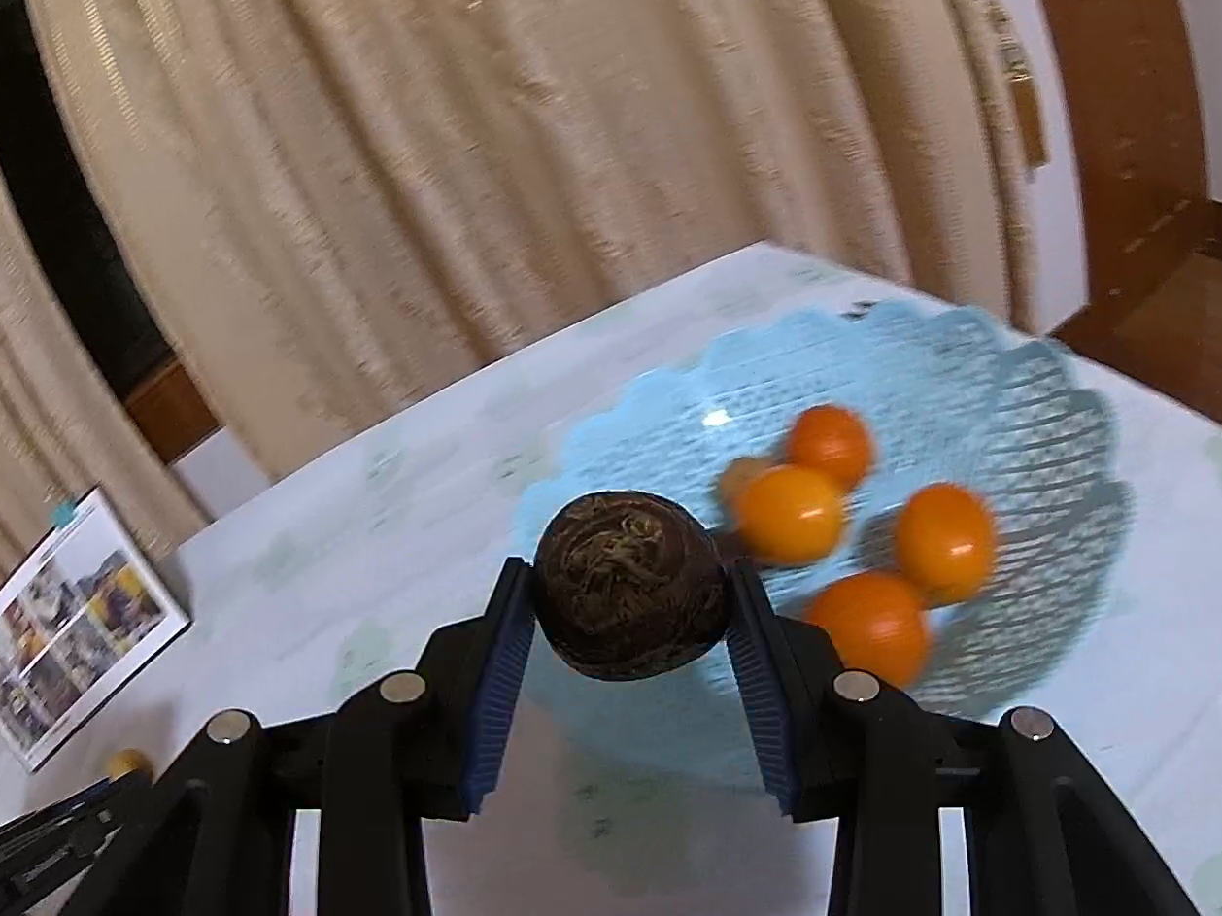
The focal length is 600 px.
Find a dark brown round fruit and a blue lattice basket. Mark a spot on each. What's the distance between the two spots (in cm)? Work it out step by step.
Dark brown round fruit: at (627, 571), depth ≈ 10.7 cm
Blue lattice basket: at (957, 400), depth ≈ 22.1 cm
Offset in the image plane ≈ 14.2 cm
Depth offset = 22.1 - 10.7 = 11.4 cm
Total distance = sqrt(offset in the image plane^2 + depth offset^2) = sqrt(14.2^2 + 11.4^2) = 18.2 cm
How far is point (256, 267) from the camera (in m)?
0.60
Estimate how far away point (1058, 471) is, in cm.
16.2
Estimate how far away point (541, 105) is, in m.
0.56
